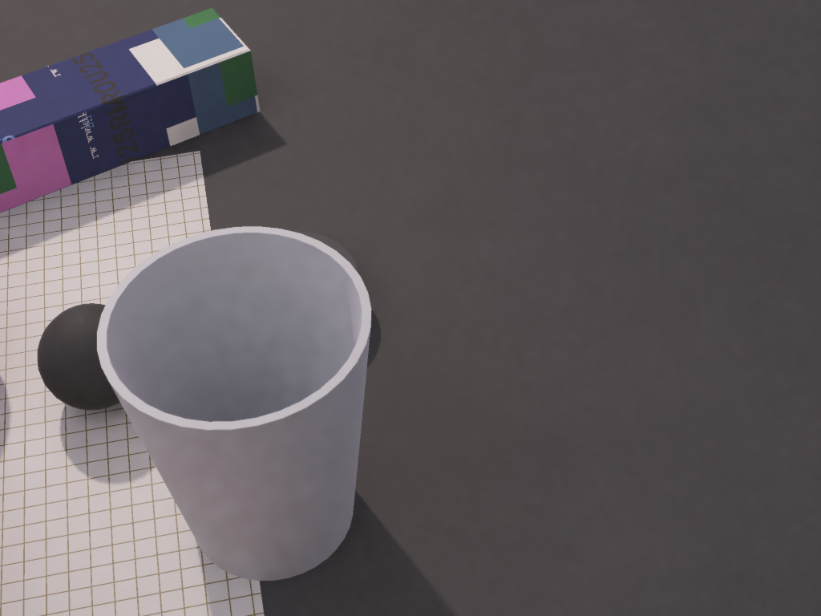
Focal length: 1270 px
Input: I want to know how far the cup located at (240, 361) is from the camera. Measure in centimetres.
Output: 46.9 centimeters.
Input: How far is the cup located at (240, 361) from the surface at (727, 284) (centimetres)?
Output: 22.0 centimeters.
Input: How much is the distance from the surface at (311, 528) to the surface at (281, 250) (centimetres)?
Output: 9.6 centimeters.
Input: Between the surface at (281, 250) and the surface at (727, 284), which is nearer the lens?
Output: The surface at (281, 250).
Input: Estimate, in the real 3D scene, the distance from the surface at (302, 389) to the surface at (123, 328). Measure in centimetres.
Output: 8.2 centimeters.
